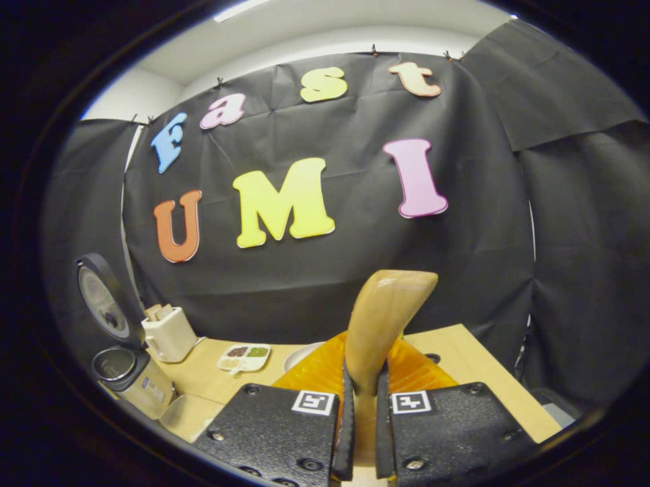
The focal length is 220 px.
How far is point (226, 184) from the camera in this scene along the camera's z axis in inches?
30.01

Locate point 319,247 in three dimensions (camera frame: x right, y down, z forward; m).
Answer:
(-0.017, 0.016, 0.700)

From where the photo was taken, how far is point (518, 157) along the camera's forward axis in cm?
51.1

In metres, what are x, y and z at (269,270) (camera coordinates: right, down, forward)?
(-0.191, 0.102, 0.723)

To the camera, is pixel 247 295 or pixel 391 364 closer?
pixel 391 364

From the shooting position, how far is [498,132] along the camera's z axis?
538mm

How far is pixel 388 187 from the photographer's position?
651 millimetres

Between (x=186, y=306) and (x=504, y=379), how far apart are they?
1.123 metres

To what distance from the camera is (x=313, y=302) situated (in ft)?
2.294

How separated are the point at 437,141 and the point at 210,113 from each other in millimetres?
1052

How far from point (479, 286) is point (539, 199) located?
44.5 centimetres

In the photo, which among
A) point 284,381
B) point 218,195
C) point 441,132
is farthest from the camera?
point 218,195

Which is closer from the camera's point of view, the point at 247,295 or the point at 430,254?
the point at 430,254

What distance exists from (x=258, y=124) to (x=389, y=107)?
20.71 inches

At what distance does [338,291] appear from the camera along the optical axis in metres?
0.688

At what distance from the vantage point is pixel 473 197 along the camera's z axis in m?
0.600

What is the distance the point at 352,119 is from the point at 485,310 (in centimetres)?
97.4

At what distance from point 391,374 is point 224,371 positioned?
61.7cm

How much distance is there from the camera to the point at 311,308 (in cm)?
70.1

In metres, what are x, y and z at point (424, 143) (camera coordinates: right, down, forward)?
(0.326, -0.400, 0.617)

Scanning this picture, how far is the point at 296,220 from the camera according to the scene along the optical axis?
0.720 meters

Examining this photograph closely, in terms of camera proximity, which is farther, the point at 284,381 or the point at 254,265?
the point at 254,265

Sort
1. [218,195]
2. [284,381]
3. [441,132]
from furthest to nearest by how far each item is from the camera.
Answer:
[218,195], [441,132], [284,381]
